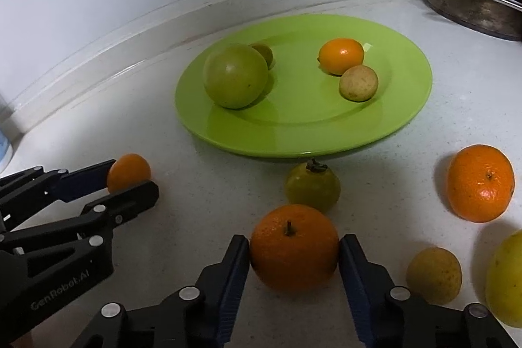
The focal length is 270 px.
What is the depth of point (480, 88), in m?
0.20
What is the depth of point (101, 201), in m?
0.12
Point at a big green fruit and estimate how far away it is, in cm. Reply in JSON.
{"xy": [234, 72], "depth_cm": 17.9}
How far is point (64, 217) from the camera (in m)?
0.17
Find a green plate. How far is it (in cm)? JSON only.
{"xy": [301, 116], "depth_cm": 19.4}
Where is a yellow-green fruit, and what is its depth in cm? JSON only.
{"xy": [434, 274], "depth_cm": 9.9}
